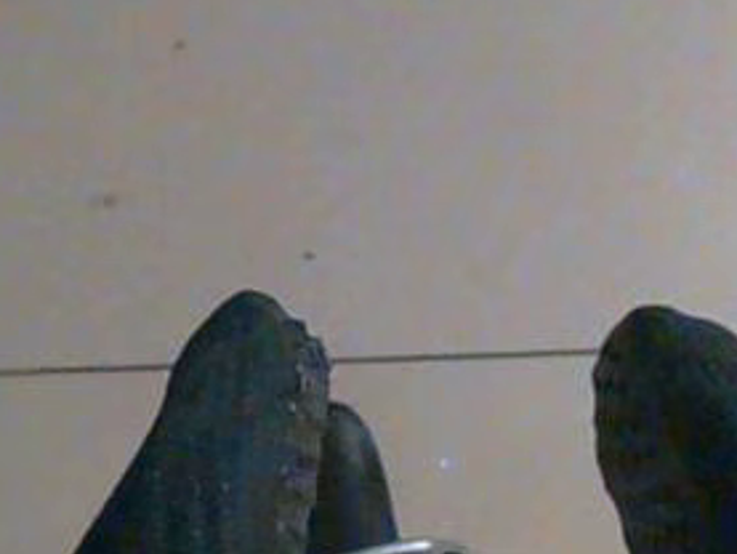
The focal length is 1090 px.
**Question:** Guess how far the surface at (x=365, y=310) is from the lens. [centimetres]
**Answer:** That's 62.7 centimetres.

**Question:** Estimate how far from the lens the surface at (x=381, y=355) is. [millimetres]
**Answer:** Around 625 millimetres.

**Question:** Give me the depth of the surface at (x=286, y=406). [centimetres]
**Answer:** The surface at (x=286, y=406) sits about 8.4 centimetres away.

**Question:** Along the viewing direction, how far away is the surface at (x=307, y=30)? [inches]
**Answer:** About 25.0 inches.

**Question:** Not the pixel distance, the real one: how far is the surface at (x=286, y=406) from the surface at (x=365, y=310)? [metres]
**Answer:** About 0.543 metres, straight-line.

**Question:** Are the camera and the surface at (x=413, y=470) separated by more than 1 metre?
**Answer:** No.

